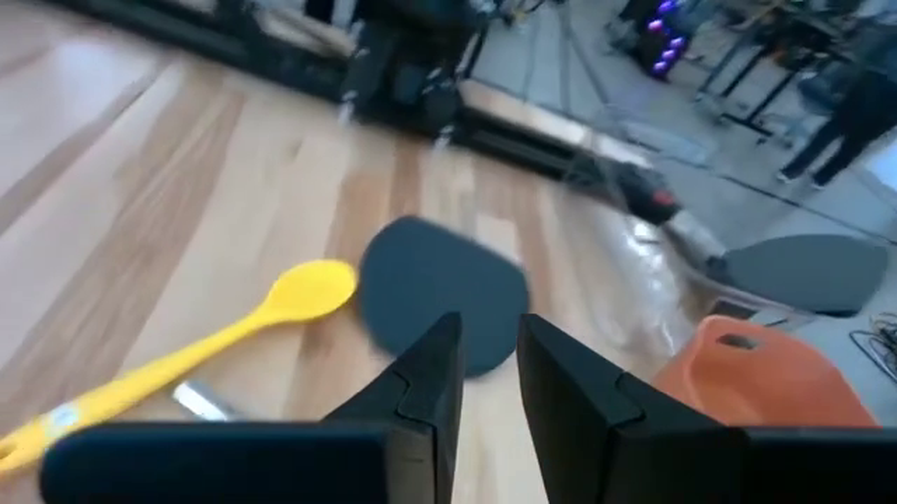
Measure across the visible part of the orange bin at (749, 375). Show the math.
Physical size ≈ 14.6 cm
Opposite edges: (676, 356), (864, 408)
Apparent size = √((864 - 676)² + (408 - 356)²) = 195 px
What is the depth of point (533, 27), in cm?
404.9
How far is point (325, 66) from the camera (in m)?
0.492
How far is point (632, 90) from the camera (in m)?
3.911
